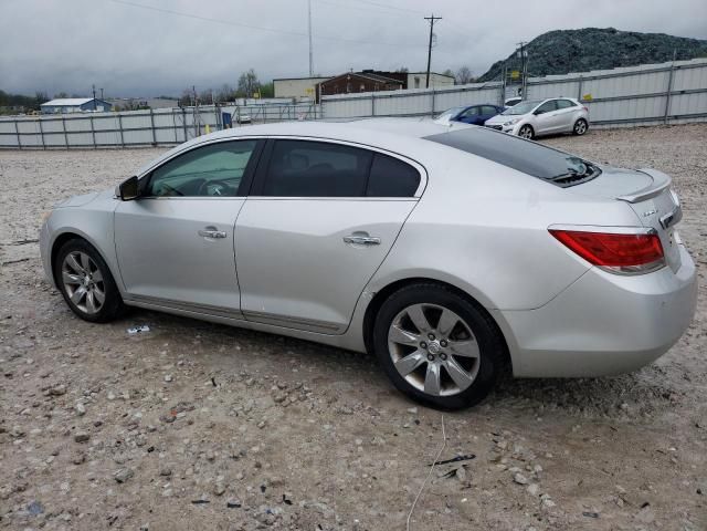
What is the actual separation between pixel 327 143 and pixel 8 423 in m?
2.41

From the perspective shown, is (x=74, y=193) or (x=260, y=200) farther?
(x=74, y=193)

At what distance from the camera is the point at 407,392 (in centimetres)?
340

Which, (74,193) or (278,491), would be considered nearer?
(278,491)

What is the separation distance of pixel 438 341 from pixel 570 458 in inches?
33.4

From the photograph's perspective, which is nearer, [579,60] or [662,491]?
[662,491]

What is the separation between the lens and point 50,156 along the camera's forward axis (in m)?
28.0

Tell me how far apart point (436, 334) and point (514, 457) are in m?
0.71

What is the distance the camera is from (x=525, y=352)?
2.98 m

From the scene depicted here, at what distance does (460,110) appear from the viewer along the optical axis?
2231 centimetres

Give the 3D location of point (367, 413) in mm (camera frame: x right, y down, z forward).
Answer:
(78, 828, 3389)

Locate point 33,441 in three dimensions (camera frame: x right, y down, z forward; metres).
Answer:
(-1.68, 0.93, 3.17)

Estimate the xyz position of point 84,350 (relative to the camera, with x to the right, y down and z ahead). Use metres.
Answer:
(-1.93, 0.61, 4.33)

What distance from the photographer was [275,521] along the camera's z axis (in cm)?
254

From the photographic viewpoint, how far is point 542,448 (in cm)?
300

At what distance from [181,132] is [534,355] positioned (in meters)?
30.0

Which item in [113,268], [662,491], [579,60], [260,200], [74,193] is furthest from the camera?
[579,60]

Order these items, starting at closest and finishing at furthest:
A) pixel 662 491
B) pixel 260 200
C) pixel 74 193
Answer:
pixel 662 491 < pixel 260 200 < pixel 74 193

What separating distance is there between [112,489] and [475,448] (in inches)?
68.4

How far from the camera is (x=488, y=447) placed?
9.93ft

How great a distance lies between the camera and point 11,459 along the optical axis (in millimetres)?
3014

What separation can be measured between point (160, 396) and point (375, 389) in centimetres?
129

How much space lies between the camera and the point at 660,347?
286 cm
